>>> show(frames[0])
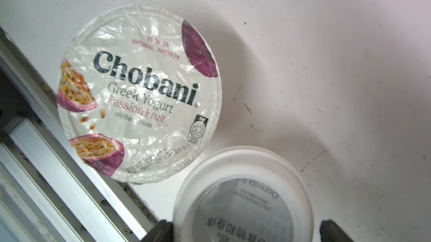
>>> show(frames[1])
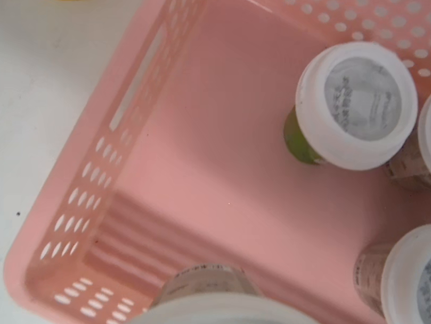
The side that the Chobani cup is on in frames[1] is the right.
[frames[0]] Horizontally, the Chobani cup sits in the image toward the left.
